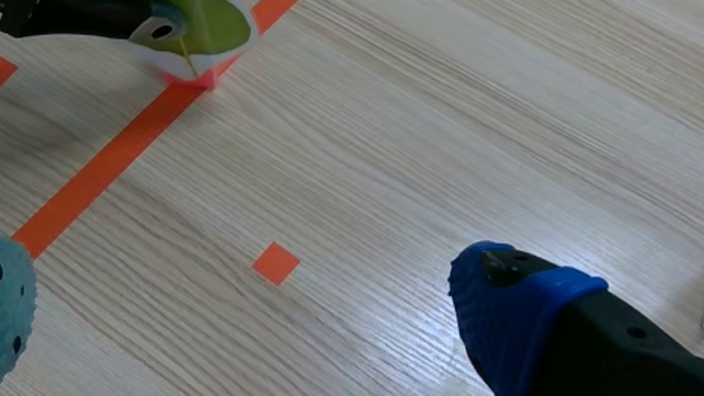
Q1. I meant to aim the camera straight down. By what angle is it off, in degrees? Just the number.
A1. 30

